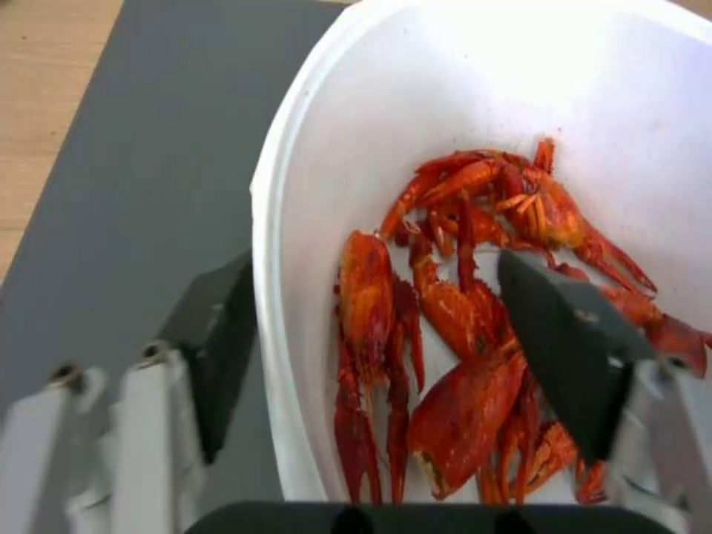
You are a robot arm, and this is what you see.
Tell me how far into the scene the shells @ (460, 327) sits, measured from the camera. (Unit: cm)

16.6 cm

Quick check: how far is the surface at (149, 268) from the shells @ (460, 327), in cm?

16.3 cm

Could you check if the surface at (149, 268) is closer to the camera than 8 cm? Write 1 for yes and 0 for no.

0

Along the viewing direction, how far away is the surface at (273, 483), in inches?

6.1 in

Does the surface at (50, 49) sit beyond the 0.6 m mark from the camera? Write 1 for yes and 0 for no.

0

